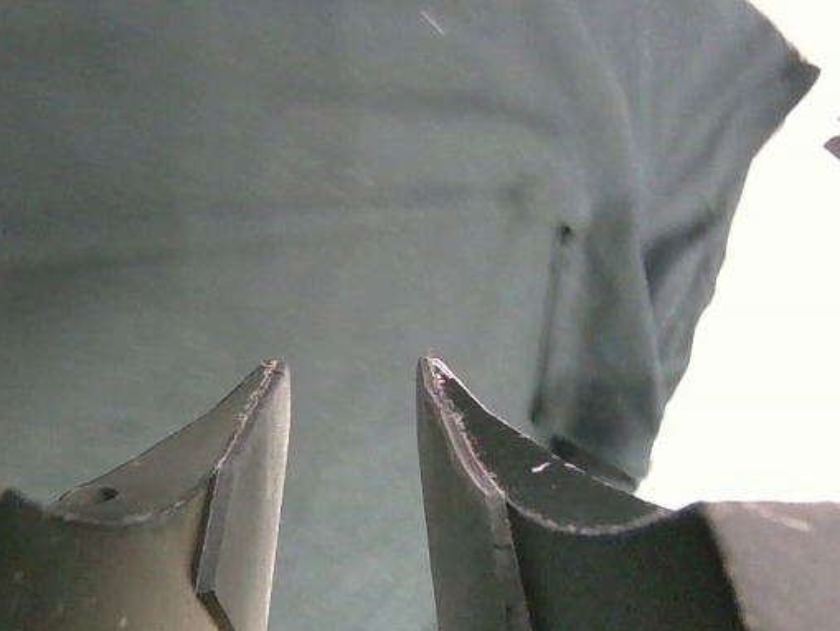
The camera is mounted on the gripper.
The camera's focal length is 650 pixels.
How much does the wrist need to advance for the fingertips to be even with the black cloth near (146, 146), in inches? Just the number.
1.7
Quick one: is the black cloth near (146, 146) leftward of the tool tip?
Yes
